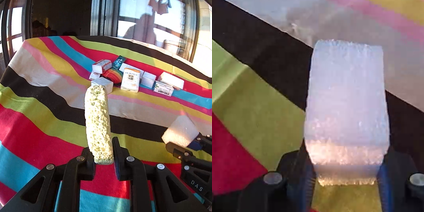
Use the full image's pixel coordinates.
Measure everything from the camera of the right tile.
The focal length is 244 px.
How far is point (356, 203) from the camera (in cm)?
12.4
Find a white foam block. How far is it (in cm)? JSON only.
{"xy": [346, 116], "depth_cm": 10.3}
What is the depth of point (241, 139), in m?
0.14
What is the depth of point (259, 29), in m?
0.21
